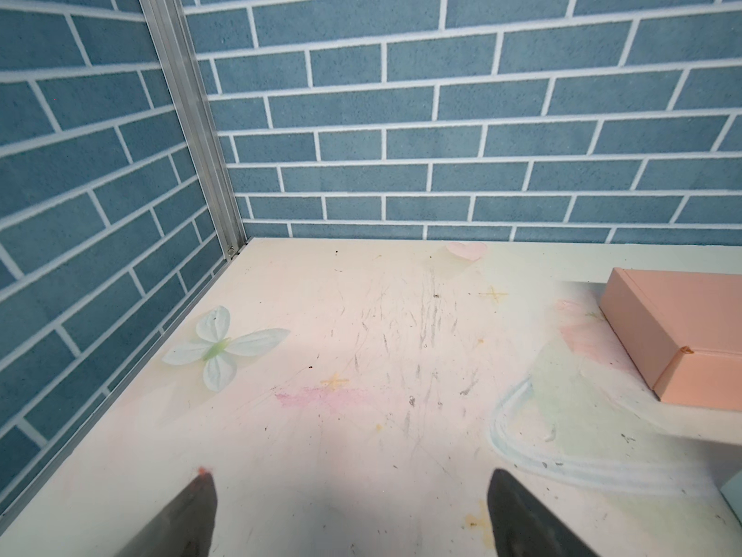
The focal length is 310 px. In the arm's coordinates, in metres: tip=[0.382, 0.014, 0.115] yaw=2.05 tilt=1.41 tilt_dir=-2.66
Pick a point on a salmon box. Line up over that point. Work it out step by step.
Salmon box: at (712, 333)
Where the gripper would land: below the picture
Gap right in the picture ~ 0.256 m
Gap up in the picture ~ 0.117 m
Picture right, in the arm's axes = (cos(yaw), sin(yaw)) = (cos(2.05), sin(2.05)) = (-0.461, 0.887)
Picture up, in the arm's axes = (-sin(yaw), cos(yaw)) = (-0.887, -0.461)
Move = gap right * picture right + gap up * picture up = 0.256 * (-0.461, 0.887) + 0.117 * (-0.887, -0.461) = (-0.222, 0.173) m
New position = tip + move = (0.382, 0.014) + (-0.222, 0.173) = (0.160, 0.187) m
Length of the move = sqrt((-0.222)**2 + 0.173**2) = 0.281 m
Lined up to begin with (within 0.02 m)? 0.281 >= 0.02, so no
